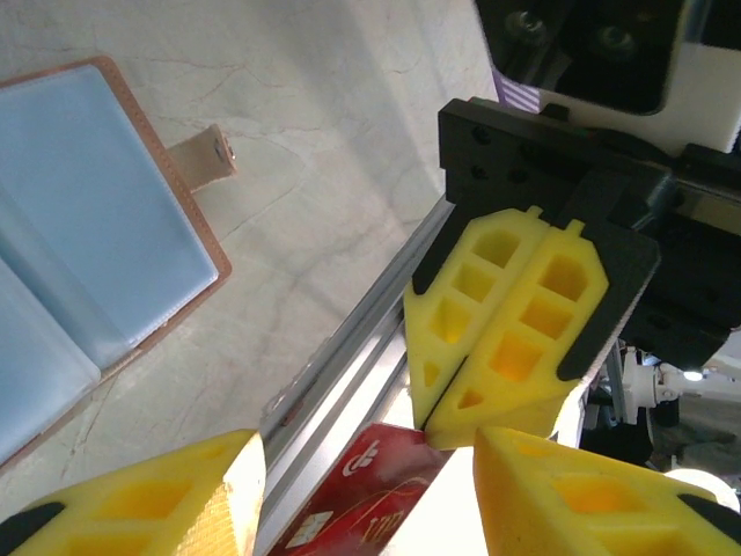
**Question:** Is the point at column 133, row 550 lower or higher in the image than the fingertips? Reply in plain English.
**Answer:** The point at column 133, row 550 is lower in the image.

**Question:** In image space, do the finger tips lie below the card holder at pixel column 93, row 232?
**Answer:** Yes.

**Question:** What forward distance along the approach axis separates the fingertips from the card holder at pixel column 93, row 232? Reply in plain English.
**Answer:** Along the tool axis, the card holder at pixel column 93, row 232 sits beyond the tool tip by 8.8 centimetres.

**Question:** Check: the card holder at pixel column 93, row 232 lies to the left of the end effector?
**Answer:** Yes

